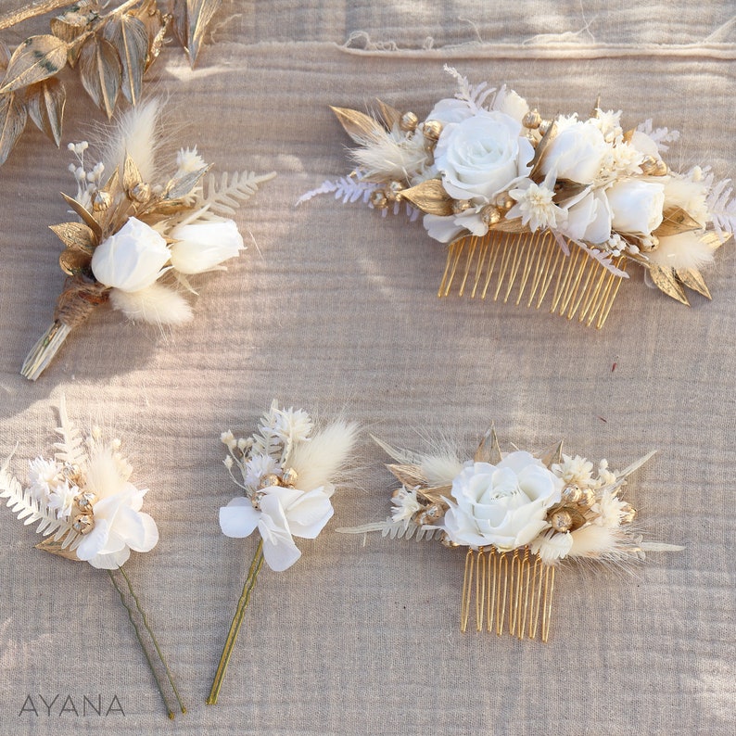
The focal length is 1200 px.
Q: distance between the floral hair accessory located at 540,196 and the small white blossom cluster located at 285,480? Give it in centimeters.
16.0cm
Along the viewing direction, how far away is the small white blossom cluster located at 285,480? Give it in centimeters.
50.3cm
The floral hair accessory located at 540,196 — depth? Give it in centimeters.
50.1cm
